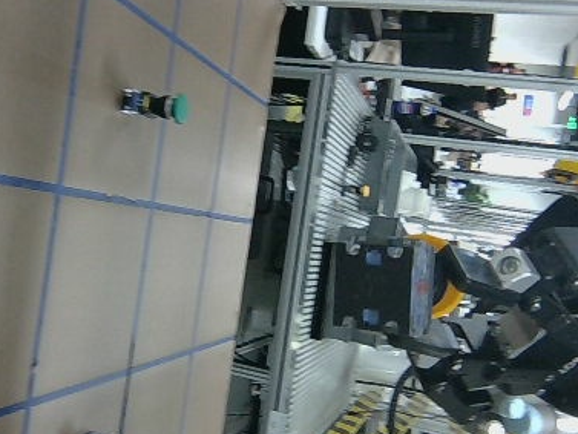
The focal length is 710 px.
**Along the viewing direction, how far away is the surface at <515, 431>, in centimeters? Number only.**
42.0

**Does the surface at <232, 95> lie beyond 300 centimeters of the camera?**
No.

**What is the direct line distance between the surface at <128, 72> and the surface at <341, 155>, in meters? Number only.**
1.468

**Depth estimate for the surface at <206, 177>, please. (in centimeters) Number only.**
118.7

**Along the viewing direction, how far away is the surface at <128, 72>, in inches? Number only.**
34.8

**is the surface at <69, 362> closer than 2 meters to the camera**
Yes.

